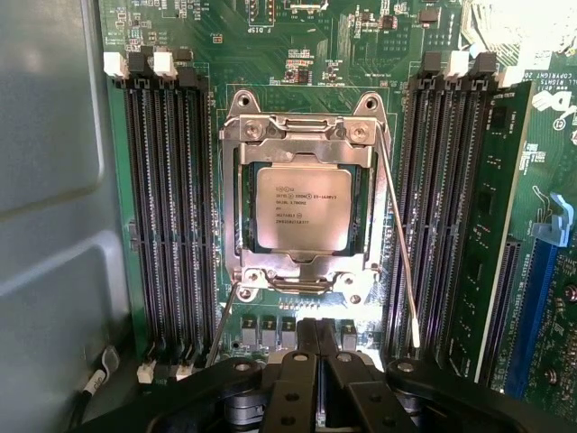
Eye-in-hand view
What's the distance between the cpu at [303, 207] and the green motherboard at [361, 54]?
Around 3 inches.
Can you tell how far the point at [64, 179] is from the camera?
Around 5 inches.
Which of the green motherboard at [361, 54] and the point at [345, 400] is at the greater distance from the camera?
The green motherboard at [361, 54].
